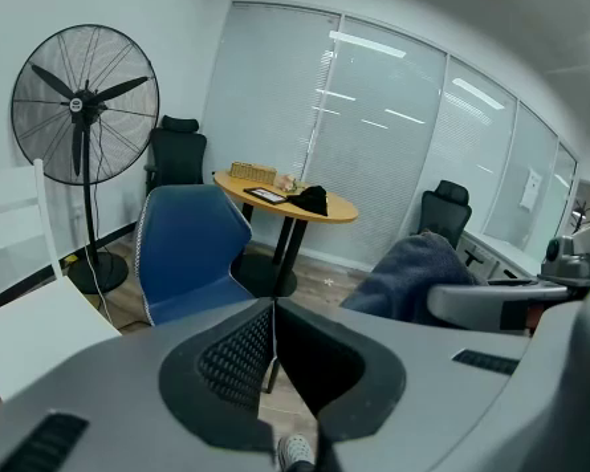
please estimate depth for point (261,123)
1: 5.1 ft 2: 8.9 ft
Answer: 1
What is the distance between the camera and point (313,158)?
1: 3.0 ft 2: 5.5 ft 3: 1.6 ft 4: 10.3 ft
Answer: 2
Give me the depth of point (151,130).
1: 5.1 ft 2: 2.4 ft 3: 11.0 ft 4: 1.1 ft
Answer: 2
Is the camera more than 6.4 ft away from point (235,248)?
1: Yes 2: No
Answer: 2
